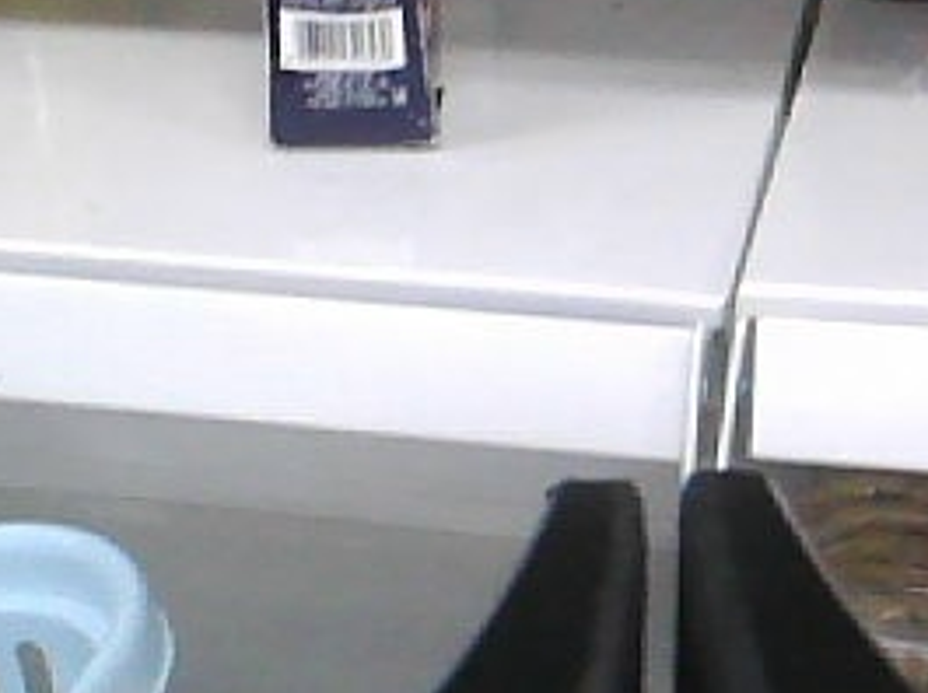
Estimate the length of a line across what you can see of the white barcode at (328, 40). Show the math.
Actual size ~ 3.2 cm
Edges: (278, 40), (404, 40)
Size in pixels = 404 - 278 = 126 px
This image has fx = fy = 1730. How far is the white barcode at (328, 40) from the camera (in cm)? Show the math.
Depth = focal length * actual size / size in pixels = 1730 * 3.2 / 126 = 43.9 cm
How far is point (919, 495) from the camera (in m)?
0.684
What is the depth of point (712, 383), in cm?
36.5
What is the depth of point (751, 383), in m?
0.352
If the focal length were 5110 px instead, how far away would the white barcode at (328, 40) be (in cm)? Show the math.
Depth = focal length * actual size / size in pixels = 5110 * 3.2 / 126 = 129.8 cm
